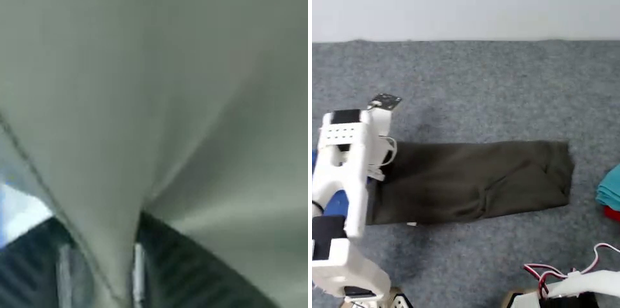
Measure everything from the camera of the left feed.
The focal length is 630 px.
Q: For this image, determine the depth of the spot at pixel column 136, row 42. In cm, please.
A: about 14.1 cm
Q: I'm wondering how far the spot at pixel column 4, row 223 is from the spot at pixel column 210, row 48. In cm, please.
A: about 7.4 cm
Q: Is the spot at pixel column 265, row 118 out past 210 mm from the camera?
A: no
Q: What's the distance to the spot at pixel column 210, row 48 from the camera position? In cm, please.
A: about 14.4 cm
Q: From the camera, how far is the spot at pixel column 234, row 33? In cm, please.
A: about 14.3 cm
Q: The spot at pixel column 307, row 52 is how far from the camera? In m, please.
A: about 0.147 m
